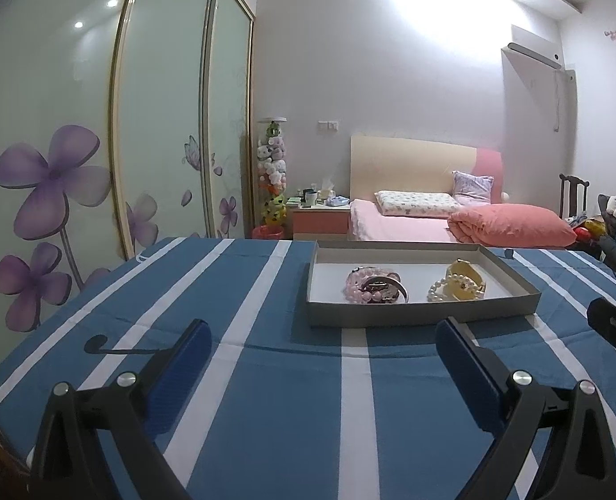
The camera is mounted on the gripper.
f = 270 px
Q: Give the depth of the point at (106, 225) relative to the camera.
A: 0.7 metres.
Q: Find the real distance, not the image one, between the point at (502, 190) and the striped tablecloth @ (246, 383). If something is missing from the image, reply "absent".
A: 2.8 metres.
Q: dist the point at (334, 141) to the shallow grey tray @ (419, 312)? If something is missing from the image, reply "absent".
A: 2.2 metres.
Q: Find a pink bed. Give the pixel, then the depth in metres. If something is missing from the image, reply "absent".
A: (414, 222), 1.7 metres
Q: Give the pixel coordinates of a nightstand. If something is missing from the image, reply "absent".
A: (321, 218)
